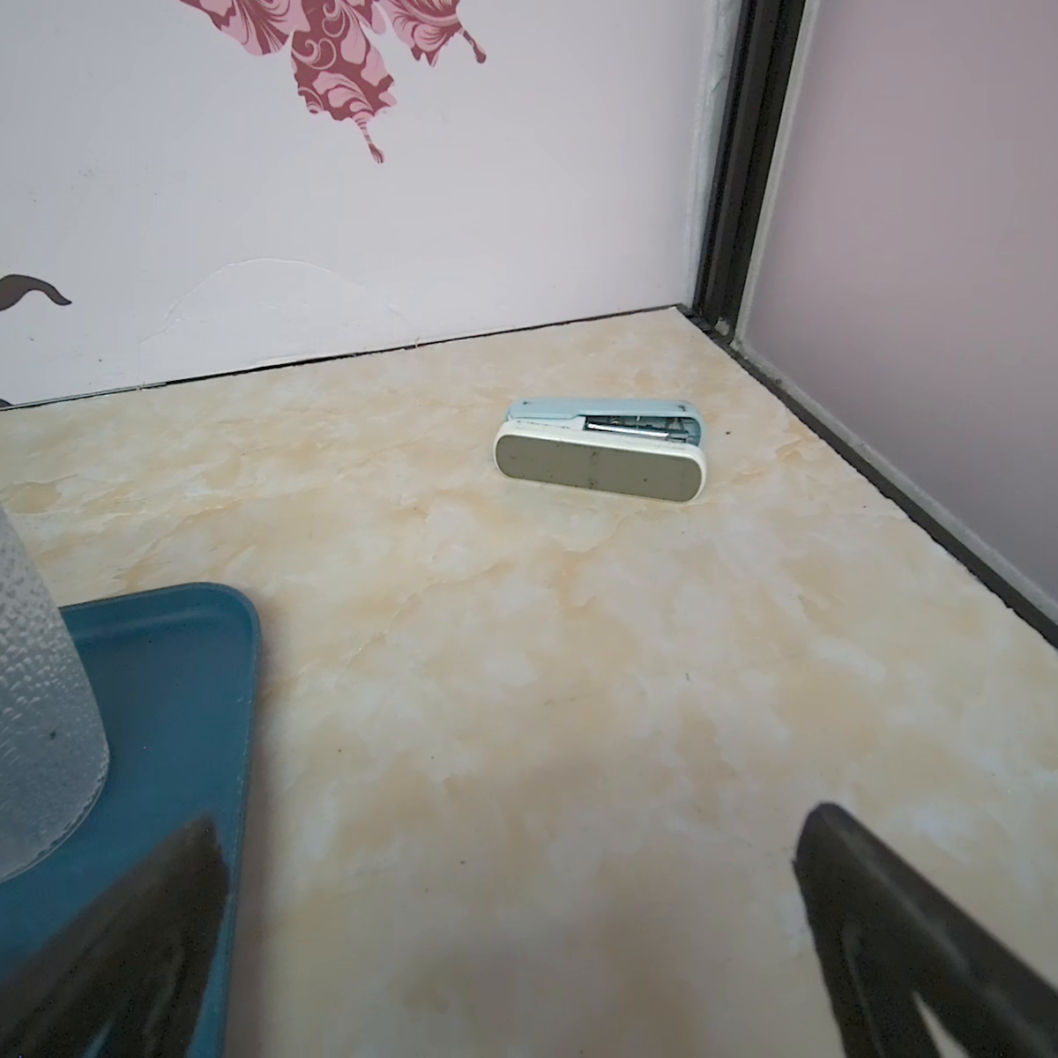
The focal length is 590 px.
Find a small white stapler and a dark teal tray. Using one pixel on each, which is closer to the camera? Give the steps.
Small white stapler: pixel (614, 446), depth ~ 29.6 cm
Dark teal tray: pixel (167, 644), depth ~ 24.7 cm
Comparison: 24.7 < 29.6
Answer: dark teal tray
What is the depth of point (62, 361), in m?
0.421
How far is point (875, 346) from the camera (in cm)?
37.1
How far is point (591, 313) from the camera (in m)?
0.505
